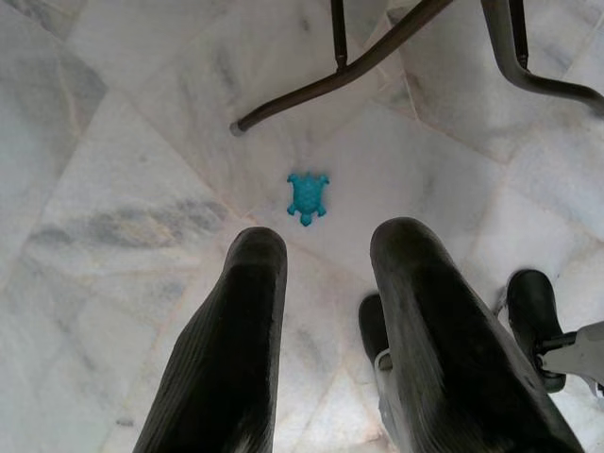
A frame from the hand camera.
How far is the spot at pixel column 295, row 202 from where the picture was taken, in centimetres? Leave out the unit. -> 66.4
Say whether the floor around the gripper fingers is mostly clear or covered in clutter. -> The floor is mostly clear.
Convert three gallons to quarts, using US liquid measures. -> 12 quarts
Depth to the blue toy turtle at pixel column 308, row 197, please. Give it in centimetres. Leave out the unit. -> 66.2
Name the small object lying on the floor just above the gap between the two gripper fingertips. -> A toy turtle
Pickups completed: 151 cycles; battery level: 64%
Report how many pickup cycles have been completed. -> 151 pickup cycles have been completed.
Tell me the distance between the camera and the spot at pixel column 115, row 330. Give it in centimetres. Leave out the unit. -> 69.5
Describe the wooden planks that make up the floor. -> The floor isn't made of wooden planks; it is pale, marble-like stone tiling with grey veins.
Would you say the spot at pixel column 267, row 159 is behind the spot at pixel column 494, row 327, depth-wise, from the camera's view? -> Yes
